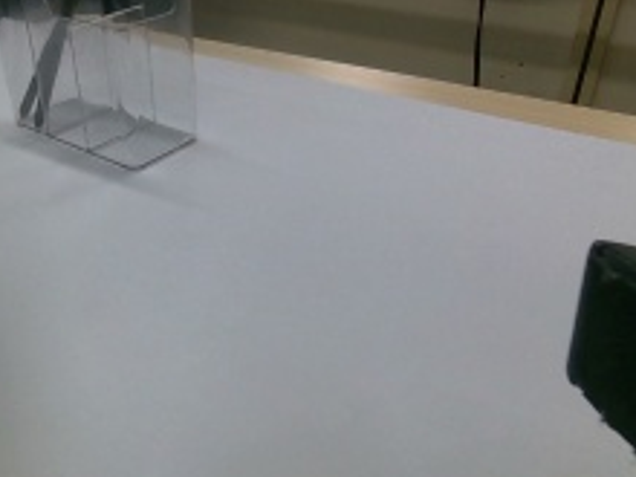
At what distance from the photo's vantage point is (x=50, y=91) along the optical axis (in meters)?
0.361

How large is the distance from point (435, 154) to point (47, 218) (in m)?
0.225

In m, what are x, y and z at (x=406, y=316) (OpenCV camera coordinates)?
(0.034, 0.031, 0.263)

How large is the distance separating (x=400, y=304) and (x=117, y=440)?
126 millimetres

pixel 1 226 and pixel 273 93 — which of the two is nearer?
pixel 1 226

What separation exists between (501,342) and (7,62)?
0.330 meters

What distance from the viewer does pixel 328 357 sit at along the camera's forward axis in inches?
9.48

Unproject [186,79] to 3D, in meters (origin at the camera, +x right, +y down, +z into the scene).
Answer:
(-0.078, -0.095, 0.365)

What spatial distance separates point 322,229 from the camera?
314 millimetres

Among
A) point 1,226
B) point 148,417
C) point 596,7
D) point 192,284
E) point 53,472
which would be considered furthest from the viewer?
point 596,7

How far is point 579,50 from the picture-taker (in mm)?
1425

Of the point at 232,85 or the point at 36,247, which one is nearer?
the point at 36,247

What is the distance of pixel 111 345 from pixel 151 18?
0.610ft

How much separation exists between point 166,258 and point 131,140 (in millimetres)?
97

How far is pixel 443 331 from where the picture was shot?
256 mm

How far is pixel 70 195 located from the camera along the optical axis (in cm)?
33.0

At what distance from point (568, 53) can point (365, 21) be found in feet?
1.499

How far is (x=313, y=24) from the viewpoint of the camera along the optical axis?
1.634 metres

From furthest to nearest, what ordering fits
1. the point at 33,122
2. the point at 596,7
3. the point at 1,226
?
the point at 596,7 → the point at 33,122 → the point at 1,226

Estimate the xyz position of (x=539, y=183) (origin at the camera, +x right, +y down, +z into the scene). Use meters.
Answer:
(0.116, -0.030, 0.362)

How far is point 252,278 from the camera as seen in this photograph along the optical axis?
0.909 ft

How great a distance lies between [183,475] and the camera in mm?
193

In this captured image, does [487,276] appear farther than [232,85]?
No
